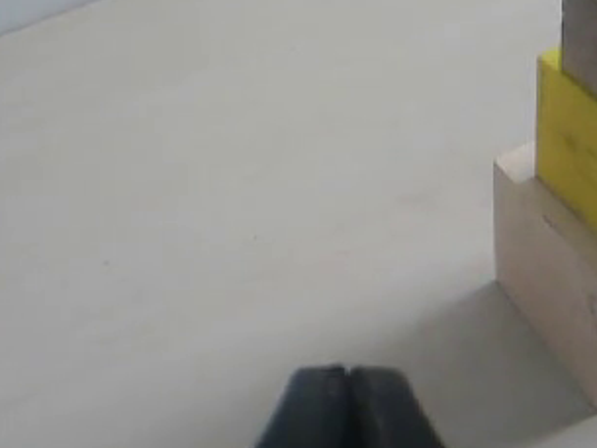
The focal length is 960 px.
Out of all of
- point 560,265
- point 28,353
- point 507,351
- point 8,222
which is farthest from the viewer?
point 8,222

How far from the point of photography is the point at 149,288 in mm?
470

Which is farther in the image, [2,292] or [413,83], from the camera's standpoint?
[413,83]

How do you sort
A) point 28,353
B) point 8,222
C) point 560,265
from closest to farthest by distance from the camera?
point 560,265 → point 28,353 → point 8,222

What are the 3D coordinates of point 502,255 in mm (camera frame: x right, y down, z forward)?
(90, 14, 420)

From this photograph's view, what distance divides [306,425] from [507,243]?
32.3cm

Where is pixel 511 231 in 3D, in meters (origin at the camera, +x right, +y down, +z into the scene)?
(0.089, 0.003, 0.399)

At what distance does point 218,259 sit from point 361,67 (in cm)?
15.6

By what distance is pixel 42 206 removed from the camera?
520mm

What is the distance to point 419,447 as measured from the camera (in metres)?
0.096

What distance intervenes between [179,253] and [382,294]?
10.6 cm

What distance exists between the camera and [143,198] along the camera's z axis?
1.677 feet

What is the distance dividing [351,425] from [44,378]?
368 millimetres

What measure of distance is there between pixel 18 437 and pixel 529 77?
32.1cm

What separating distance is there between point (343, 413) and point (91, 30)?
558 millimetres

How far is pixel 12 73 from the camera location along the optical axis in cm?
60.3

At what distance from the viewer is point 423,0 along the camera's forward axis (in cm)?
59.2

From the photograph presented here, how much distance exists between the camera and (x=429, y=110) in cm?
52.5

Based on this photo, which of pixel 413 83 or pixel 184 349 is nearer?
pixel 184 349

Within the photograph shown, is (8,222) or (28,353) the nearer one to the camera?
(28,353)

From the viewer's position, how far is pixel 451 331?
42.6 cm

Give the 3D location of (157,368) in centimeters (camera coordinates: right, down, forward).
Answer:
(-6.3, 6.4, 43.8)

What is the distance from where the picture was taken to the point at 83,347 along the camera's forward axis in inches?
17.82
